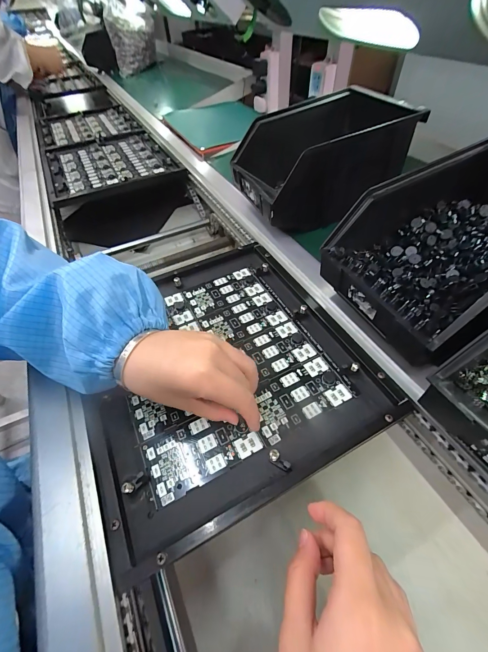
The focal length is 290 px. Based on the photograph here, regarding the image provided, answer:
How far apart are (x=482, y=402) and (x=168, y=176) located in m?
0.654

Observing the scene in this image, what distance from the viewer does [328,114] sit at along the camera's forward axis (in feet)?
1.503

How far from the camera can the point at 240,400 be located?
8.32 inches

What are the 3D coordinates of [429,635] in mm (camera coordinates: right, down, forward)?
(158, 264, 245)

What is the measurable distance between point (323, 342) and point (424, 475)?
191mm

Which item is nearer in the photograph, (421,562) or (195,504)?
(195,504)

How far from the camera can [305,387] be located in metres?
0.286

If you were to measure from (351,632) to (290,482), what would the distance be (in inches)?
4.26

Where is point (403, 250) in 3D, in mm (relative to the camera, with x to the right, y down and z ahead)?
(182, -87, 328)

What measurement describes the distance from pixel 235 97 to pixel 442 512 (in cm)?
115.5

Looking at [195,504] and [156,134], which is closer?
[195,504]

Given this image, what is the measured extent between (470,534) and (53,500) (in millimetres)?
395

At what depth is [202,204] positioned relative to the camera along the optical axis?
65.2cm

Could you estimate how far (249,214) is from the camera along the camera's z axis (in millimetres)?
496

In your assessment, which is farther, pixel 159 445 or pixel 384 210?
pixel 384 210

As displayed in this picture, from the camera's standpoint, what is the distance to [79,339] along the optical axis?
0.212m

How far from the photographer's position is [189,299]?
37.2cm

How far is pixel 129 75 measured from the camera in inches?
50.58

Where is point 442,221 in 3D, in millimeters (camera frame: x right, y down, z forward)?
(225, -118, 325)

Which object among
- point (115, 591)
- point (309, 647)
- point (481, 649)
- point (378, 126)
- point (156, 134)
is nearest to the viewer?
point (309, 647)

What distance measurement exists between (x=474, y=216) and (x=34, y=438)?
0.504 m

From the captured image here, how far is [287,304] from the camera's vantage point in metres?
0.361

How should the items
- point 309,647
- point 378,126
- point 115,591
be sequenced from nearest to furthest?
point 309,647 → point 115,591 → point 378,126
